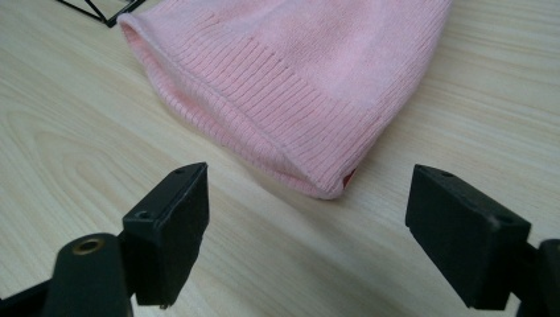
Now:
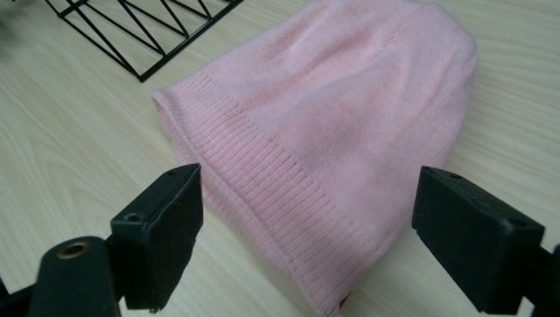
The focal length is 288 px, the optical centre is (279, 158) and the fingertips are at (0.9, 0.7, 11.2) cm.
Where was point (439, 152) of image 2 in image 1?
[430, 30]
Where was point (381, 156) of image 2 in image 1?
[370, 44]
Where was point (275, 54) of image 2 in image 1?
out of view
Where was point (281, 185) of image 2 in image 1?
[267, 83]
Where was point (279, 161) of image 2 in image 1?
[262, 59]
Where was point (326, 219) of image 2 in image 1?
[319, 109]
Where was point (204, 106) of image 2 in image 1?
[177, 21]
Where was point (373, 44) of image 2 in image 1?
out of view
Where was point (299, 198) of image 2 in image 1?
[287, 94]
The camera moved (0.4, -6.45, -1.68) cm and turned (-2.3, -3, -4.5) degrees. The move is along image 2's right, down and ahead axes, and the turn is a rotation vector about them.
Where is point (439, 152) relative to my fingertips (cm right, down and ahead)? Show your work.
In image 1: (430, 30)
Lens distortion: small
Without the rotation = (430, 30) rotated by (2.3, 3, 4.5) degrees = (463, 25)
Disparity in y = 25 − 152 = -127 px
Pixels from centre = 25 − 158 = -133 px
Depth = (focal length × move down − pixels from centre × move ahead) / disparity = (288 × (-6.45) − (-133) × (-1.68)) / (-127) = (-1857.6 − 223.44) / (-127) = -2081.04 / (-127) = 16.4 cm
Right of the camera = (x − centre x) × depth / focal length = (439 − 279) × 16.4 / 288 = 9.1 cm
Down from the camera = (y − centre y) × depth / focal length = (152 − 158) × 16.4 / 288 = -0.3 cm
From the fingertips = (right, down, depth) − fingertips = (9.1, -0.3, 16.4) − (0.9, 0.7, 11.2) = (8.2, -1.0, 5.2) cm
Between the fingers? no
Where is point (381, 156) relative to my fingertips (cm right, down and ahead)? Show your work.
In image 1: (370, 44)
Lens distortion: small
Without the rotation = (370, 44) rotated by (2.3, 3, 4.5) degrees = (398, 36)
Disparity in y = 36 − 156 = -120 px
Pixels from centre = 36 − 158 = -122 px
Depth = (focal length × move down − pixels from centre × move ahead) / disparity = (288 × (-6.45) − (-122) × (-1.68)) / (-120) = (-1857.6 − 204.96) / (-120) = -2062.56 / (-120) = 17.2 cm
Right of the camera = (x − centre x) × depth / focal length = (381 − 279) × 17.2 / 288 = 6.1 cm
Down from the camera = (y − centre y) × depth / focal length = (156 − 158) × 17.2 / 288 = -0.1 cm
From the fingertips = (right, down, depth) − fingertips = (6.1, -0.1, 17.2) − (0.9, 0.7, 11.2) = (5.2, -0.8, 6.0) cm
Between the fingers? no
